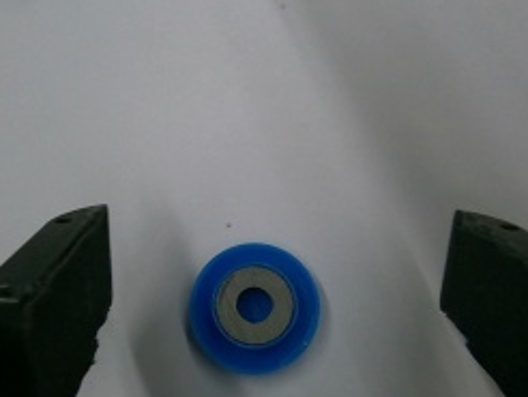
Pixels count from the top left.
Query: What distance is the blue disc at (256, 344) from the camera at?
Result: Maybe 10 centimeters.
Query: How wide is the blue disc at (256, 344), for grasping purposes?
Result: 3 centimeters wide.
